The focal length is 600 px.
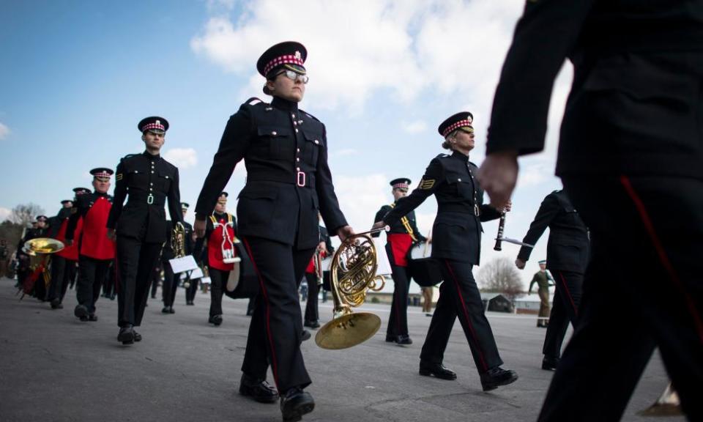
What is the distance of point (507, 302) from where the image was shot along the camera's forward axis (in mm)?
35812

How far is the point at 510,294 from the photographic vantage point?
5944 centimetres

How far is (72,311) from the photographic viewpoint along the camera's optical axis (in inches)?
403

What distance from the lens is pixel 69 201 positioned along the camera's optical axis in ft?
49.5

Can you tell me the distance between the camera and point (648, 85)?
163 cm

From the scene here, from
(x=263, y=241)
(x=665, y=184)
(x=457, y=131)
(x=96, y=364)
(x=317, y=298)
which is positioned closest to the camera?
(x=665, y=184)

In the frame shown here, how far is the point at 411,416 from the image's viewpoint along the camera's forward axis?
3619 millimetres

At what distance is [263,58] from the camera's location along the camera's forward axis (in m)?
4.32

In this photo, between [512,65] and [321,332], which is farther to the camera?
[321,332]

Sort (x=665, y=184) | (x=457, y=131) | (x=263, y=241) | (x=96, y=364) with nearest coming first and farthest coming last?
(x=665, y=184) → (x=263, y=241) → (x=96, y=364) → (x=457, y=131)

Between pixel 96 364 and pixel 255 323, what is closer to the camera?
pixel 255 323

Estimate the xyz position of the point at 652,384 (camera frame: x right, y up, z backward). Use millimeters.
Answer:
(2729, -1568, -5402)

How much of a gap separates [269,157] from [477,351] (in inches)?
89.4

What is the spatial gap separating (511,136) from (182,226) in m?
7.73

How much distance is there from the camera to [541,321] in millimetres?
15984

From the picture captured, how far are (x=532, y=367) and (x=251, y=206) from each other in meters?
4.17

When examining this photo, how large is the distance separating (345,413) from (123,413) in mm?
1273

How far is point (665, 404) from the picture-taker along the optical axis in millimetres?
1904

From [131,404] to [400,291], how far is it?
5.32 meters

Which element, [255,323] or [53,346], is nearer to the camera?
[255,323]

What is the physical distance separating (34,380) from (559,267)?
501 centimetres

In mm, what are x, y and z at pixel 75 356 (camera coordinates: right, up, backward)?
(-2364, -1243, -5102)

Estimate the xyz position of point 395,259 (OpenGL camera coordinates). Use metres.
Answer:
(0.65, -0.72, -8.87)
